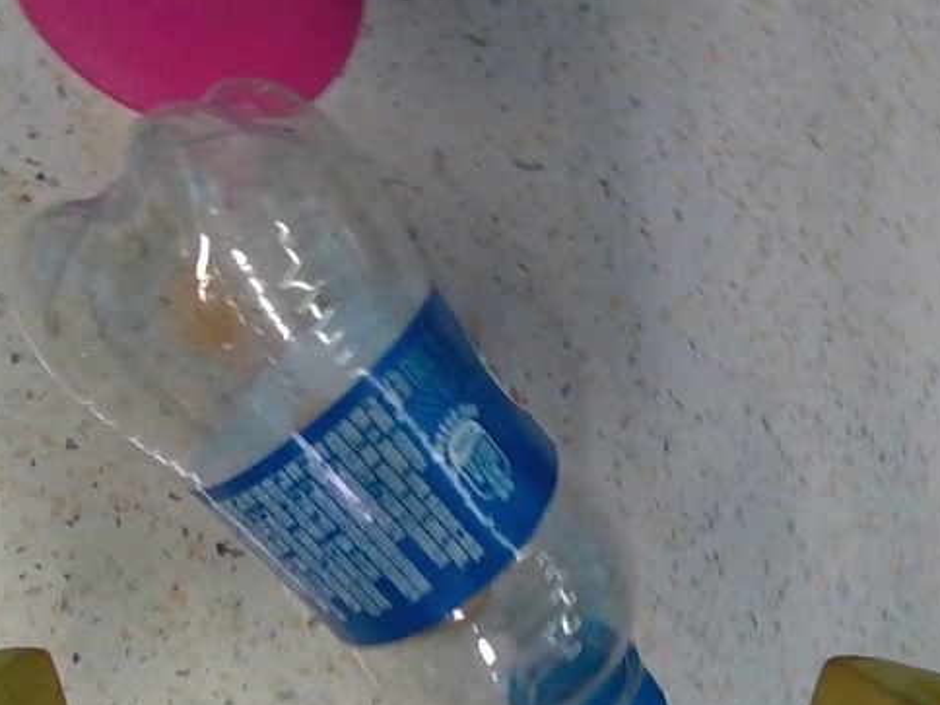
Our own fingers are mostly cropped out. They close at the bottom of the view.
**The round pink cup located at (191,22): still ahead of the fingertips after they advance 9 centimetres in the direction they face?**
Yep.

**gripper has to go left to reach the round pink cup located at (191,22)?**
Yep.

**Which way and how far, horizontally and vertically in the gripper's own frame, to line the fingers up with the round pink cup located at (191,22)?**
5.2 centimetres left; 7.5 centimetres up.

